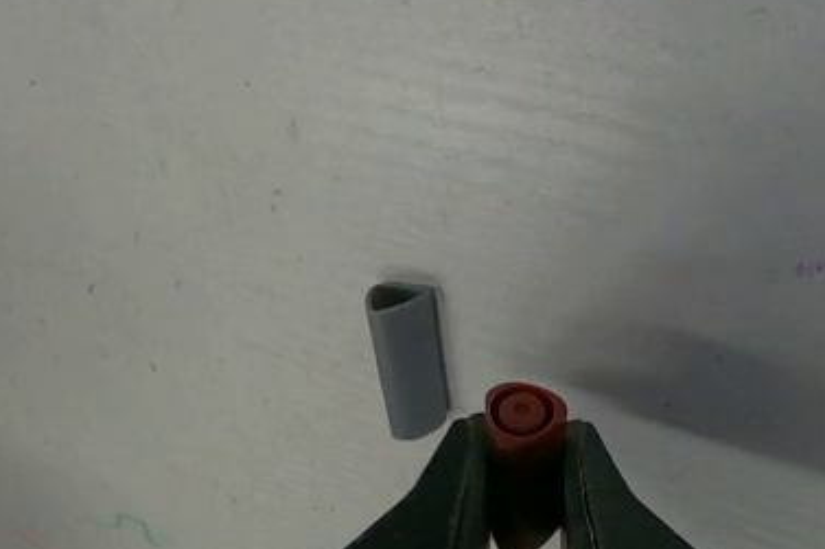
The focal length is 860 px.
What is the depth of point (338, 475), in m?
0.202
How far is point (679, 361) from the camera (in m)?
0.150
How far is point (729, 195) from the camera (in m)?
0.133
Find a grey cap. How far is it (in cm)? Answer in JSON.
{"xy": [401, 309], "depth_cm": 16.0}
